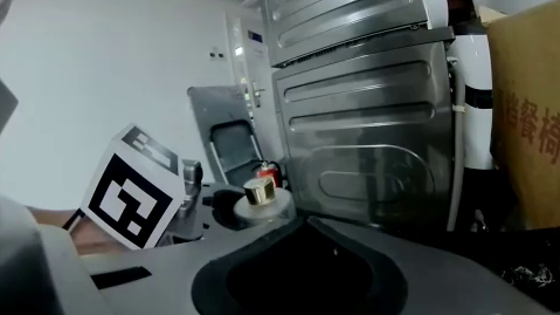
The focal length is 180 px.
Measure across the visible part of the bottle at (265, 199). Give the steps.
Physical span ≈ 5.9 cm
Edges: (235, 206), (290, 194)
Apparent span = √((290 - 235)² + (206 - 194)²) = 56 px
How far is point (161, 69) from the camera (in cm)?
133.0
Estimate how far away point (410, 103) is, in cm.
36.5
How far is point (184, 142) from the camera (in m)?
1.49
